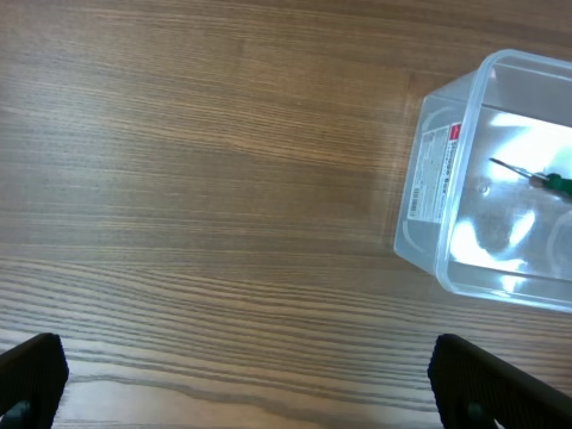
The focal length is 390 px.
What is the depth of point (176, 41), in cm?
34.5
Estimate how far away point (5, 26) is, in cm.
32.9
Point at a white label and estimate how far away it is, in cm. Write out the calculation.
Position in the image: (439, 138)
Opposite edges: (424, 221), (441, 128)
Span in the image = √((441 − 424)² + (221 − 128)²) = 95 px
True span ≈ 8.1 cm
Depth = focal length × true span / span in the image = 390 × 8.1 / 95 = 33.3 cm
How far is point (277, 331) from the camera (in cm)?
38.1
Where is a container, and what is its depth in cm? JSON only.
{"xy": [514, 244], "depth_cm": 40.2}
